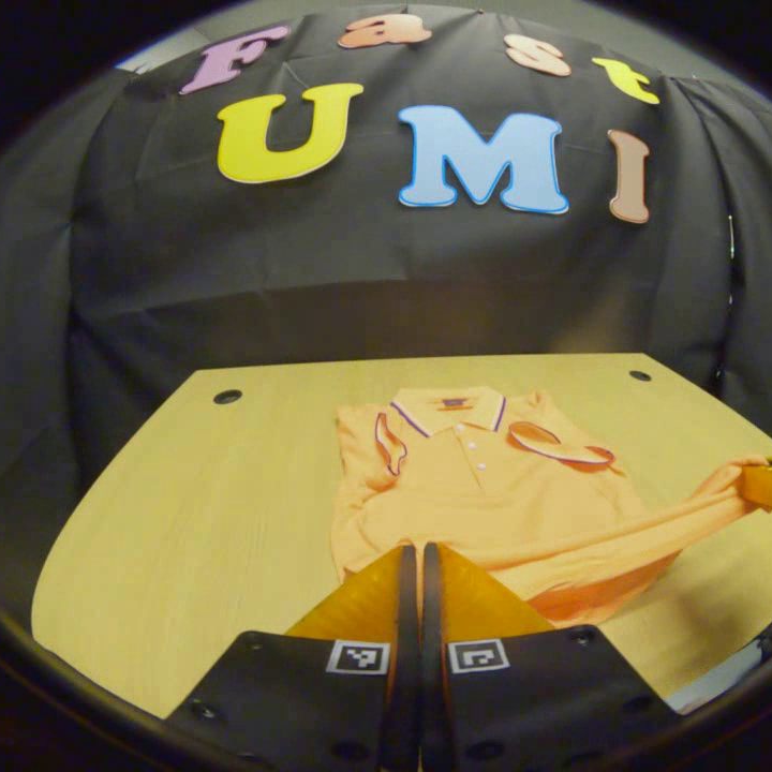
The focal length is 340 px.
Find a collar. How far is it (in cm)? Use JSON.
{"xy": [433, 409], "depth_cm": 54.6}
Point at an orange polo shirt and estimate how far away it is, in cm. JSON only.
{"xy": [476, 475], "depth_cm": 40.5}
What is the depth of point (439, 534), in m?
0.322
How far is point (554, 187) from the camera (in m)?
0.620
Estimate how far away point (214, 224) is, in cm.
59.0
